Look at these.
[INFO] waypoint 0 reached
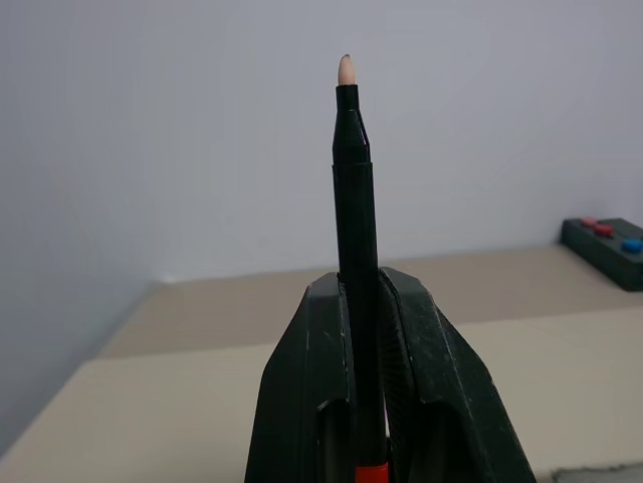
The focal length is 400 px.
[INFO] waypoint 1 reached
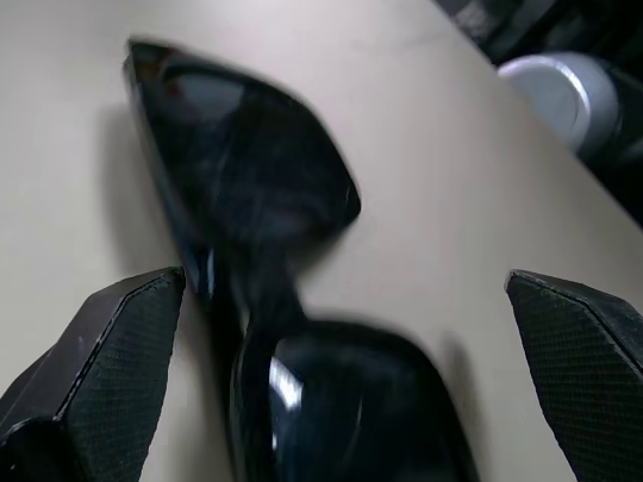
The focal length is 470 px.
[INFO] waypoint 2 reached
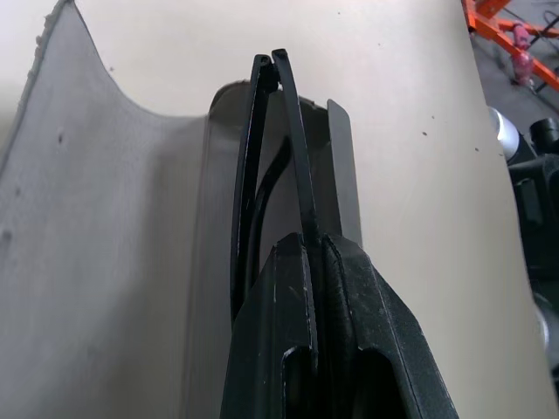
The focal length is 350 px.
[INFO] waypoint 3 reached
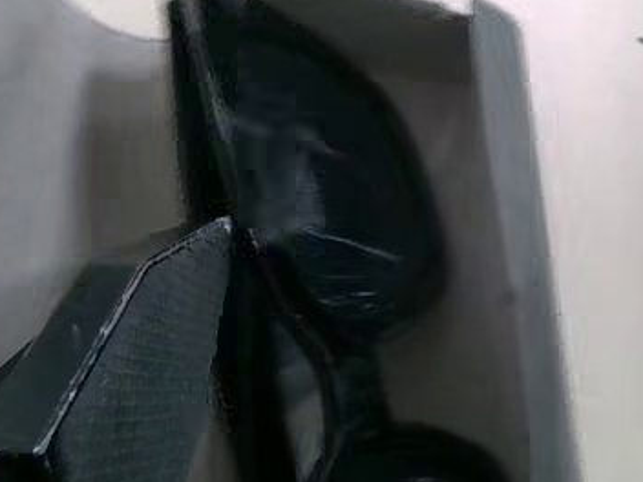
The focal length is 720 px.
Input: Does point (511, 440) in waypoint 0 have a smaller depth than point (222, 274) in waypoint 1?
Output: Yes.
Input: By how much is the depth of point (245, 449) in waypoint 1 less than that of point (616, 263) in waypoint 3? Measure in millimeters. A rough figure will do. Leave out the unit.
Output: 70
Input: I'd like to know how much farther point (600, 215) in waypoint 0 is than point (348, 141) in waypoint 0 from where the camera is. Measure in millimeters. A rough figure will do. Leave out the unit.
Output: 511
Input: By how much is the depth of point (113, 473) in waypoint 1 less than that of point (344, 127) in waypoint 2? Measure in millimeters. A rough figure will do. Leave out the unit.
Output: 59
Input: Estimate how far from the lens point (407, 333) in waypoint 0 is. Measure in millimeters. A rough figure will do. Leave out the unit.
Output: 68
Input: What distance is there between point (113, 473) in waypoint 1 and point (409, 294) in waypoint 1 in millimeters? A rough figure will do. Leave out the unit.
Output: 76
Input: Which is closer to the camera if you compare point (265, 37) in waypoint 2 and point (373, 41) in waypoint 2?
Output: point (265, 37) in waypoint 2
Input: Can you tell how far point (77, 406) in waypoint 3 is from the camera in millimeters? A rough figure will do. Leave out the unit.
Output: 65
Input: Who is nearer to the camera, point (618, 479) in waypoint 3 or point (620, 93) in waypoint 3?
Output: point (618, 479) in waypoint 3
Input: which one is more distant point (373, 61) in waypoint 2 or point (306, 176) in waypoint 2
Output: point (373, 61) in waypoint 2
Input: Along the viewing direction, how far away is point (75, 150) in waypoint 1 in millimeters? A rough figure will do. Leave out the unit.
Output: 116
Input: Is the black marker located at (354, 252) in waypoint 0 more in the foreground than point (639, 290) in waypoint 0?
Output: Yes.
